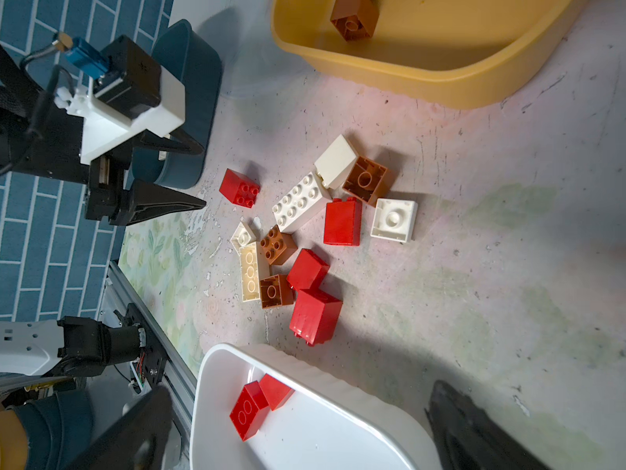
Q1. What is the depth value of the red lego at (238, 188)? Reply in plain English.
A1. The camera is 33.2 cm from the red lego at (238, 188).

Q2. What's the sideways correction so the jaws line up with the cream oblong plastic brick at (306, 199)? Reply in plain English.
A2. Around 1.3 cm to the right.

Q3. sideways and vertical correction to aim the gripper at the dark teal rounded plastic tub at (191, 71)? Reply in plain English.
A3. I'd say 15.3 cm to the left and 12.5 cm up.

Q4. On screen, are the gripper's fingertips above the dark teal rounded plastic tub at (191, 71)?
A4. No.

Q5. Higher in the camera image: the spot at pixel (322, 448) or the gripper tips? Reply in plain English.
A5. In the camera image, the gripper tips appear higher than the spot at pixel (322, 448).

